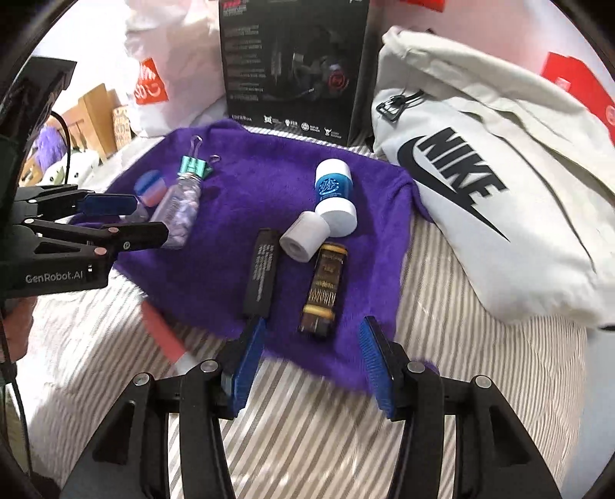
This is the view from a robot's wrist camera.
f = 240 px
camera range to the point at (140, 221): 20.4 centimetres.
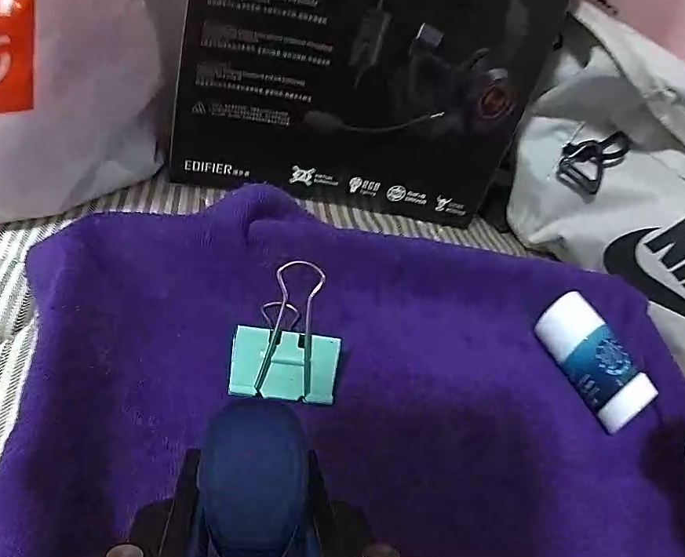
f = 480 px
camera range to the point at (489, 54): 25.3 centimetres.
